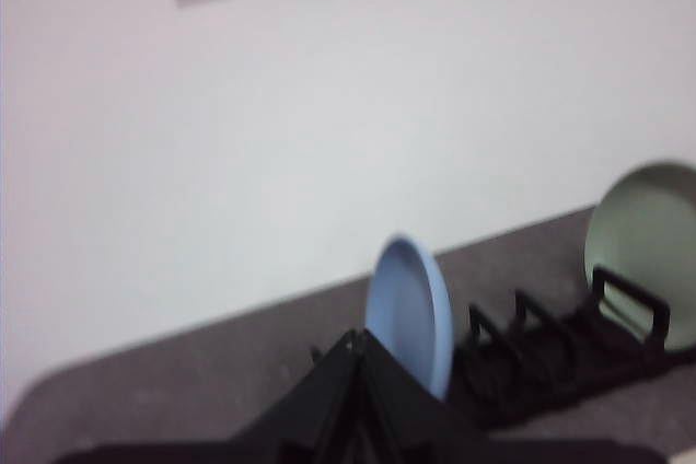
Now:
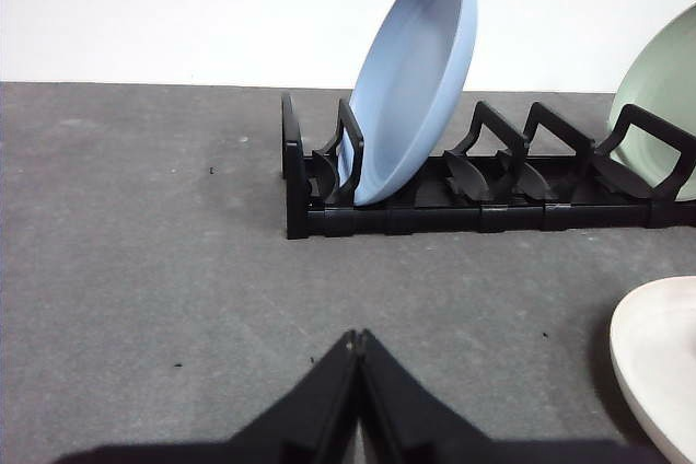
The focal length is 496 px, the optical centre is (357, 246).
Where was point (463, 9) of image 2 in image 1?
[434, 293]
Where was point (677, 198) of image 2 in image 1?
[666, 348]
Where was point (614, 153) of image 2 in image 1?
[602, 304]
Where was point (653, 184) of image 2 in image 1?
[641, 340]
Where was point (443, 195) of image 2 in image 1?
[468, 397]
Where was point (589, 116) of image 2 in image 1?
[572, 246]
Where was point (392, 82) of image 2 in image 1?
[395, 311]
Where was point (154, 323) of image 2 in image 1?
out of view
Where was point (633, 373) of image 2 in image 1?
out of view
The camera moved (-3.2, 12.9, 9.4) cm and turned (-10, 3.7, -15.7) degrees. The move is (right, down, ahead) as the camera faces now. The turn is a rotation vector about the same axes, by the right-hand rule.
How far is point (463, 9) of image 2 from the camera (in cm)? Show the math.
Match in image 1: (434, 293)
Lens distortion: small
Corrected for the turn = (434, 293) rotated by (10, -3.7, 15.7) degrees = (398, 222)
Disparity in y = 222 - 9 = 213 px
Pixels from centre = 222 - 246 = -24 px
Depth = (focal length * move down - pixels from centre * move ahead) / disparity = (496 * 12.9 - (-24) * 9.4) / 213 = (6398.4 - (-225.6)) / 213 = 6624 / 213 = 31.1 cm
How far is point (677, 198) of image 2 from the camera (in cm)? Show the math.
Match in image 1: (666, 348)
Lens distortion: small
Corrected for the turn = (666, 348) rotated by (10, -3.7, 15.7) degrees = (590, 329)
Disparity in y = 329 - 198 = 131 px
Pixels from centre = 329 - 246 = 83 px
Depth = (focal length * move down - pixels from centre * move ahead) / disparity = (496 * 12.9 - 83 * 9.4) / 131 = (6398.4 - 780.2) / 131 = 5618.2 / 131 = 42.9 cm
